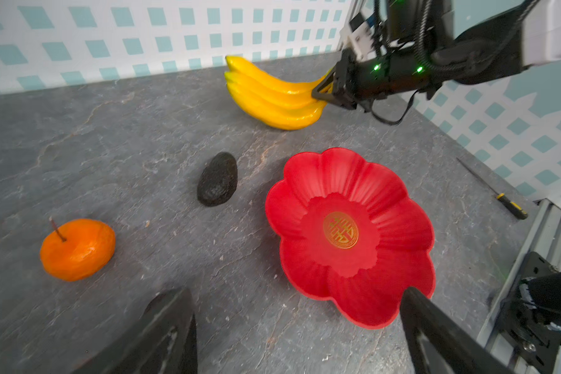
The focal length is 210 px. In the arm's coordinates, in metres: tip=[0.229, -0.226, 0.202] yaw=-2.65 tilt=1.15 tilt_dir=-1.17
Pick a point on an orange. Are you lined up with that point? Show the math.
Orange: at (77, 248)
Going straight down, the gripper lands at: (257, 339)
Gap right in the picture ≈ -0.200 m
Gap up in the picture ≈ 0.070 m
Picture right, in the arm's axes = (cos(yaw), sin(yaw)) = (cos(-2.65), sin(-2.65)) = (-0.882, -0.472)
Picture up, in the arm's axes = (-sin(yaw), cos(yaw)) = (0.472, -0.882)
Move = gap right × picture right + gap up × picture up = -0.200 × (-0.882, -0.472) + 0.070 × (0.472, -0.882) = (0.209, 0.033) m
Target = tip + move = (0.229, -0.226) + (0.209, 0.033) = (0.438, -0.193) m
Length of the move = √(0.209² + 0.033²) = 0.212 m
Lined up (within 0.02 m)? 0.212 ≥ 0.02, so no
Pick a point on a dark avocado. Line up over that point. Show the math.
Dark avocado: at (217, 179)
Going straight down, the gripper lands at: (257, 339)
Gap right in the picture ≈ -0.077 m
Gap up in the picture ≈ 0.168 m
Picture right, in the arm's axes = (cos(yaw), sin(yaw)) = (cos(-2.65), sin(-2.65)) = (-0.882, -0.472)
Picture up, in the arm's axes = (-sin(yaw), cos(yaw)) = (0.472, -0.882)
Move = gap right × picture right + gap up × picture up = -0.077 × (-0.882, -0.472) + 0.168 × (0.472, -0.882) = (0.147, -0.112) m
Target = tip + move = (0.229, -0.226) + (0.147, -0.112) = (0.376, -0.338) m
Length of the move = √(0.147² + (-0.112)²) = 0.185 m
Lined up to begin with (within 0.02 m)? 0.185 ≥ 0.02, so no
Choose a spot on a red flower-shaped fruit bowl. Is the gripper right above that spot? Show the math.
Red flower-shaped fruit bowl: at (348, 181)
Going straight down, the gripper lands at: (257, 339)
Gap right in the picture ≈ 0.141 m
Gap up in the picture ≈ 0.221 m
Picture right, in the arm's axes = (cos(yaw), sin(yaw)) = (cos(-2.65), sin(-2.65)) = (-0.882, -0.472)
Picture up, in the arm's axes = (-sin(yaw), cos(yaw)) = (0.472, -0.882)
Move = gap right × picture right + gap up × picture up = 0.141 × (-0.882, -0.472) + 0.221 × (0.472, -0.882) = (-0.020, -0.261) m
Target = tip + move = (0.229, -0.226) + (-0.020, -0.261) = (0.209, -0.487) m
Length of the move = √((-0.020)² + (-0.261)²) = 0.262 m
Lined up (within 0.02 m)? 0.262 ≥ 0.02, so no
